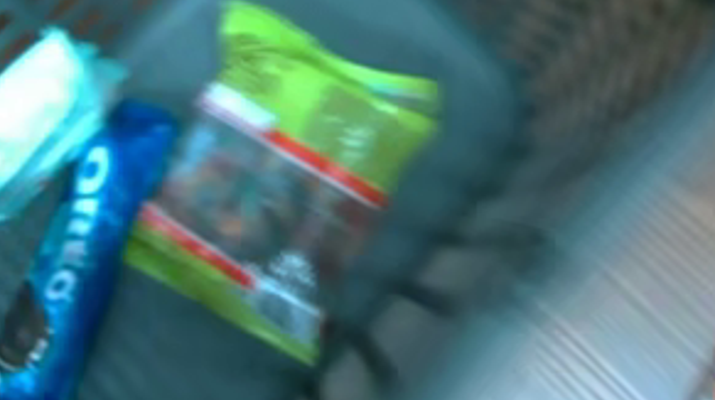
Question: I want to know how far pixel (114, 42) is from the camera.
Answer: about 48.6 cm

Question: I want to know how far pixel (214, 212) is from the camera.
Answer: about 46.2 cm

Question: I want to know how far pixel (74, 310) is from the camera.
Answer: about 44.1 cm

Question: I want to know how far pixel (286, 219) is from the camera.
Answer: about 45.2 cm

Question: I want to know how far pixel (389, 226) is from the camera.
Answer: about 47.9 cm

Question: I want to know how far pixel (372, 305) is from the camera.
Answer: about 46.7 cm

